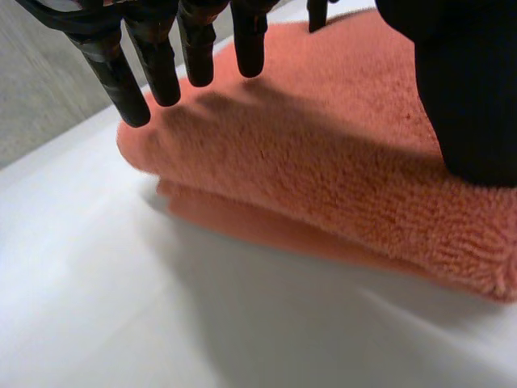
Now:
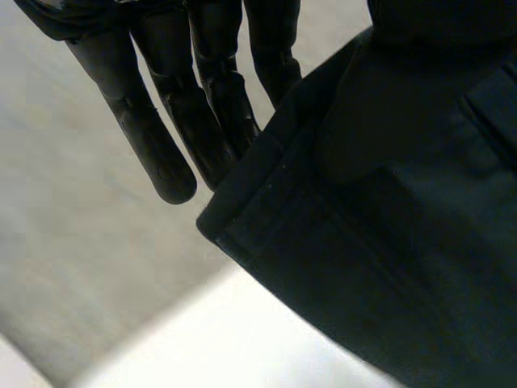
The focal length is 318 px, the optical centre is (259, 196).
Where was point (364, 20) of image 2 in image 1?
out of view
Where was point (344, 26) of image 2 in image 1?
out of view
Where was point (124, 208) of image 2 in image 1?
out of view
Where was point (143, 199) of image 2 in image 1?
out of view
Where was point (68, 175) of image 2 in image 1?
out of view
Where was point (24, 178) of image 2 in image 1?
out of view
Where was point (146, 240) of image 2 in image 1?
out of view
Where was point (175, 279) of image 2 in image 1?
out of view
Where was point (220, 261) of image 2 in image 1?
out of view
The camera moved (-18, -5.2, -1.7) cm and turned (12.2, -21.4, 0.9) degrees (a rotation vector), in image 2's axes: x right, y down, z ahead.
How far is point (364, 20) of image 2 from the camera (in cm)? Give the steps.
In image 1: out of view, so can't triangulate
Depth by eye ≈ 70.0 cm
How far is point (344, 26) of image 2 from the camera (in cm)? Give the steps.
In image 1: out of view, so can't triangulate
Depth by eye ≈ 68.7 cm
